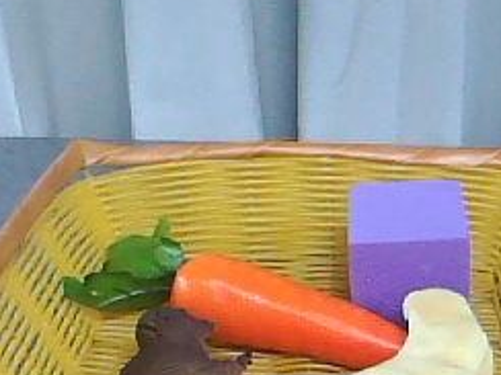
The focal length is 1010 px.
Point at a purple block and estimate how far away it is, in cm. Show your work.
Position in the image: (411, 238)
Endpoints: (350, 252), (469, 252)
Span in the image = 469 − 350 = 119 px
Real span ≈ 5.7 cm
Distance from the camera = focal length × real span / span in the image = 1010 × 5.7 / 119 = 48.4 cm
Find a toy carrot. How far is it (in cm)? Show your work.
Position in the image: (259, 310)
Endpoints: (225, 342), (247, 263)
Span in the image = √((247 − 225)² + (342 − 263)²) = 82 px
Real span ≈ 4.0 cm
Distance from the camera = focal length × real span / span in the image = 1010 × 4.0 / 82 = 49.3 cm
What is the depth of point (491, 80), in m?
0.744
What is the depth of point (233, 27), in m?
0.715
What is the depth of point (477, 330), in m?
0.447
